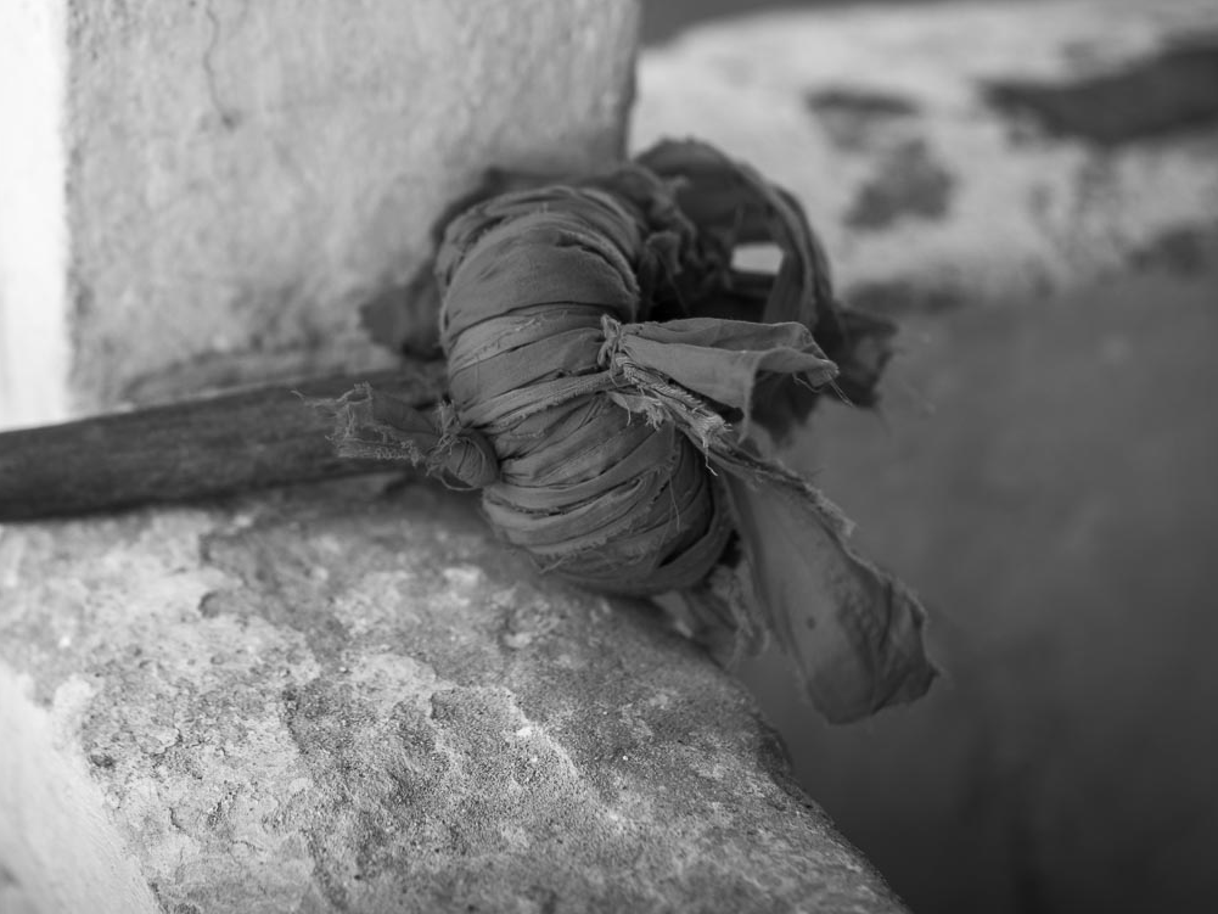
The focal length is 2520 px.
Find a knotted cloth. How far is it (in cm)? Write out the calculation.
Position in the image: (654, 409)
Opposite edges: (467, 207), (916, 694)
Span in the image = sqrt((916 - 467)**2 + (694 - 207)**2) = 662 px
True span ~ 13.7 cm
Distance from the camera = focal length * true span / span in the image = 2520 * 13.7 / 662 = 52.2 cm
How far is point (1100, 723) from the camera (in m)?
0.812
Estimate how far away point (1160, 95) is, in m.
0.755
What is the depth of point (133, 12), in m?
0.549
